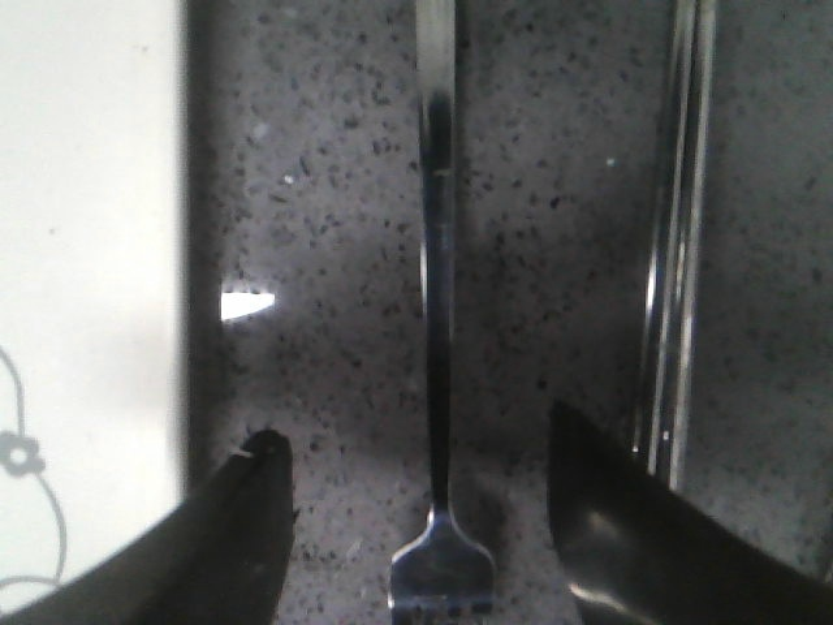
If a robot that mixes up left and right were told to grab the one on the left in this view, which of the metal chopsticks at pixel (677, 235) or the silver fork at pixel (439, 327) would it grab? The metal chopsticks.
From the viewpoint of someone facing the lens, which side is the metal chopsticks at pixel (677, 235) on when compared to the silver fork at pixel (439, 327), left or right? Left.
